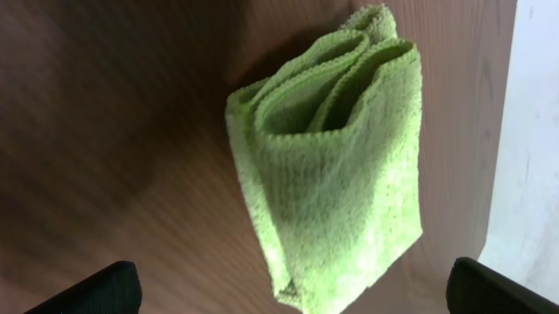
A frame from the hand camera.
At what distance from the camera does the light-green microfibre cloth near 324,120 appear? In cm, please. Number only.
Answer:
12.5
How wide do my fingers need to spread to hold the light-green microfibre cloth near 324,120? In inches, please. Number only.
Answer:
3.3
